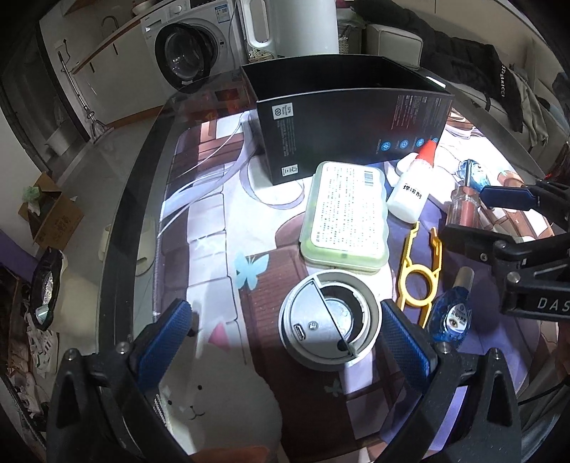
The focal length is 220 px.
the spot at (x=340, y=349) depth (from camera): 3.7 in
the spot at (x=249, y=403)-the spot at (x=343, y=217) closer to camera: the spot at (x=249, y=403)
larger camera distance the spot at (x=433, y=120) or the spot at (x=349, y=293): the spot at (x=433, y=120)
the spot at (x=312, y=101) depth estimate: 4.6 in
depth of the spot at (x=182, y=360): 4.3 in
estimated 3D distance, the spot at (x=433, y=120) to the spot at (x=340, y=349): 7.8 in
